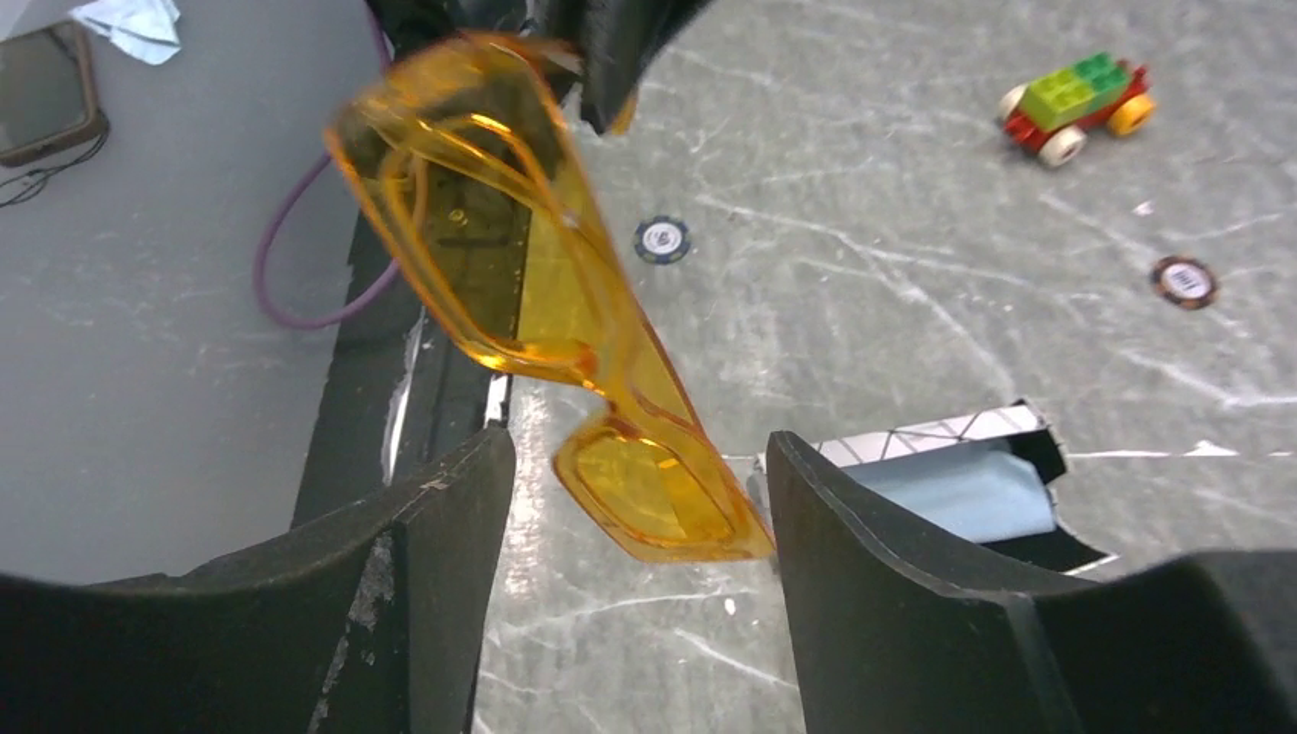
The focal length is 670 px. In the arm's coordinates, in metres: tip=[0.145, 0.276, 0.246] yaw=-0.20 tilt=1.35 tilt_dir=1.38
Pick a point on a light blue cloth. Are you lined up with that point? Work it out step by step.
Light blue cloth: pixel (965, 485)
Where the gripper would land if lowered straight down: (634, 447)
Gap right in the image ≈ 0.169 m
Gap up in the image ≈ 0.060 m (measured parallel to the ground, though from here the point appears below the landing spot)
Image right, in the arm's axes = (cos(yaw), sin(yaw)) = (cos(-0.20), sin(-0.20)) = (0.980, -0.199)
Image up, in the arm's axes = (-sin(yaw), cos(yaw)) = (0.199, 0.980)
Move = gap right * image right + gap up * image up = 0.169 * (0.980, -0.199) + 0.060 * (0.199, 0.980) = (0.178, 0.025) m
Goal = tip + move = (0.145, 0.276) + (0.178, 0.025) = (0.323, 0.301) m
Length of the move = sqrt(0.178^2 + 0.025^2) = 0.180 m
Lined up (within 0.02 m)? 0.180 >= 0.02, so no
